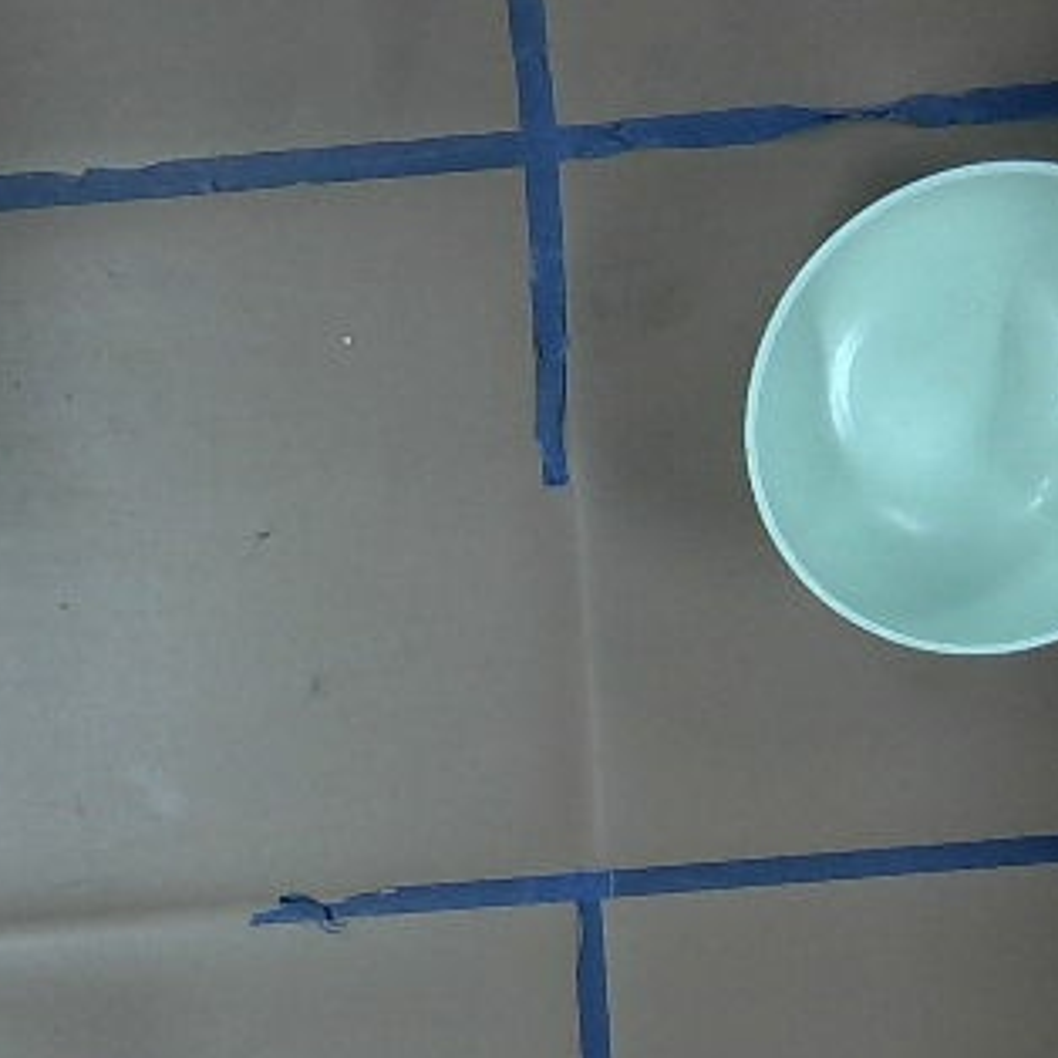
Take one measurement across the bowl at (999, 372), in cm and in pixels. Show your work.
True size: about 13.5 cm
Edge pixels: (993, 163), (993, 651)
Size in the image = 651 - 163 = 488 px
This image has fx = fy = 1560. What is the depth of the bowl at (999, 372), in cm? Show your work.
Depth = focal length * true size / size in the image = 1560 * 13.5 / 488 = 43.2 cm
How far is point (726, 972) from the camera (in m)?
0.526
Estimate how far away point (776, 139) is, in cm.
44.9
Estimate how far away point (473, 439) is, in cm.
47.3
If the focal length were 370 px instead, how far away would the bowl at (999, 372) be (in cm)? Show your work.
Depth = focal length * true size / size in the image = 370 * 13.5 / 488 = 10.2 cm
